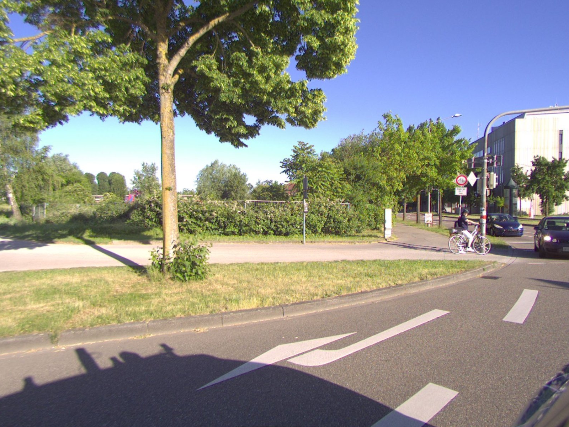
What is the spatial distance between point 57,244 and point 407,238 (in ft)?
51.4

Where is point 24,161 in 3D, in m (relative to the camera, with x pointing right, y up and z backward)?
(-21.50, 4.14, -28.30)

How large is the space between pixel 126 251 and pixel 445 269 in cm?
909

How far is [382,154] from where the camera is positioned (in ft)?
93.1

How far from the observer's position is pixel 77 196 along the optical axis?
42.1 m

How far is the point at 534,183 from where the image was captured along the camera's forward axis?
62418 mm

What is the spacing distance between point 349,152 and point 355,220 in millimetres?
7666

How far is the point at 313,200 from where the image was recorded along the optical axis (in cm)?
2018

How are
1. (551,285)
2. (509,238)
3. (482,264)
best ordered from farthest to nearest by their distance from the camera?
(509,238) > (482,264) > (551,285)

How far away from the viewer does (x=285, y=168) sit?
2426cm

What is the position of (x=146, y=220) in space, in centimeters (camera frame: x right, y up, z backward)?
(-769, -36, -1933)

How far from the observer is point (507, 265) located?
10.8 metres

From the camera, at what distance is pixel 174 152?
7088mm

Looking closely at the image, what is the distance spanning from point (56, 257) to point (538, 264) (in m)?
13.9

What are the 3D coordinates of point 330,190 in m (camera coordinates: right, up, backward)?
(2.89, 1.41, -22.19)

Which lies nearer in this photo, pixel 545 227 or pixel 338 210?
pixel 545 227

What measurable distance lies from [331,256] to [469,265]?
12.5ft

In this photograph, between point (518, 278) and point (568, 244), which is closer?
point (518, 278)

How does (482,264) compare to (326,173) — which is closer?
(482,264)

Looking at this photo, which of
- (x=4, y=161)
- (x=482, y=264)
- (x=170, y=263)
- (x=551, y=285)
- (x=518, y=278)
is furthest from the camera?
(x=4, y=161)

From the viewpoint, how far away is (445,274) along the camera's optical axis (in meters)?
8.40

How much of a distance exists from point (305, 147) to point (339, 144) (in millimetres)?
8093

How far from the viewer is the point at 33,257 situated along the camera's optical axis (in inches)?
364
